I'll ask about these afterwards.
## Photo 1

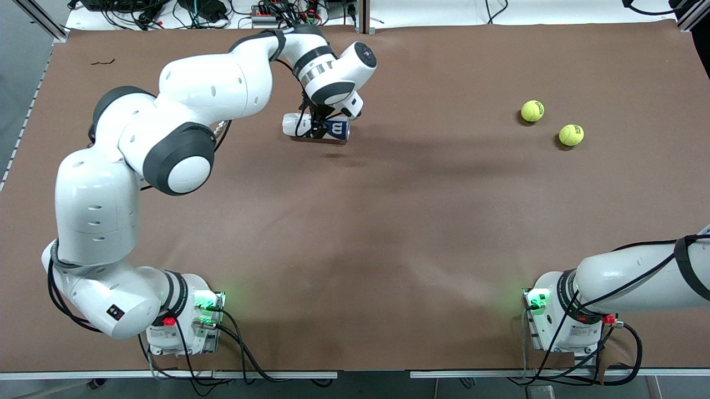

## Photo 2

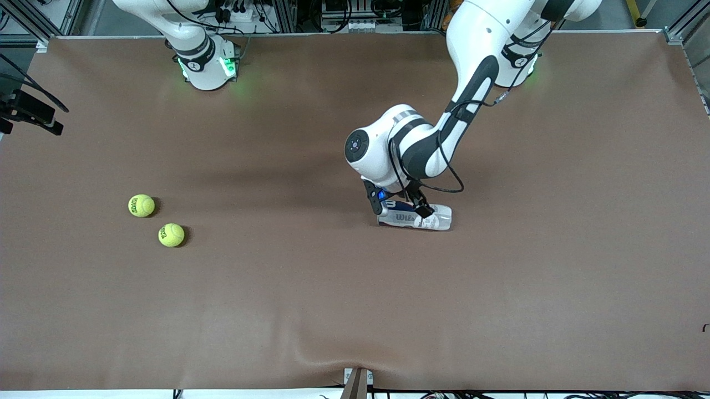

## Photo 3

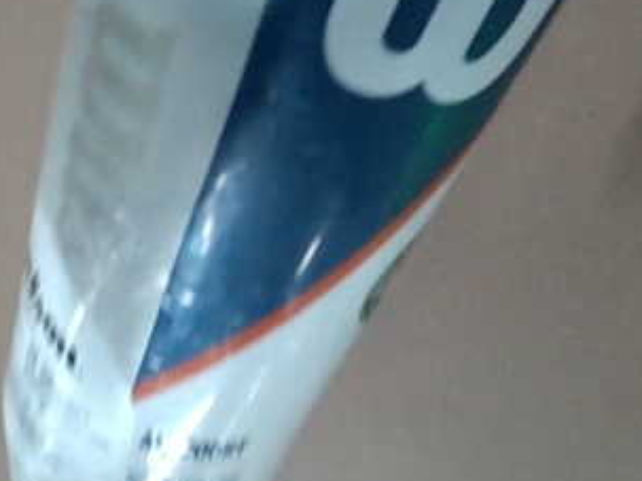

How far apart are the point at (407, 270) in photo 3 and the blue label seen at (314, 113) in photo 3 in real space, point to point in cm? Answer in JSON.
{"value_cm": 11.2}

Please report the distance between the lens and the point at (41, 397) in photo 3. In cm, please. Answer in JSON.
{"value_cm": 17.0}

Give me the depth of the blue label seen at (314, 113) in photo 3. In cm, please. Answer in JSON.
{"value_cm": 10.9}

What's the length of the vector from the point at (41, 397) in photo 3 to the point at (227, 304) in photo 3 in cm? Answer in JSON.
{"value_cm": 6.1}

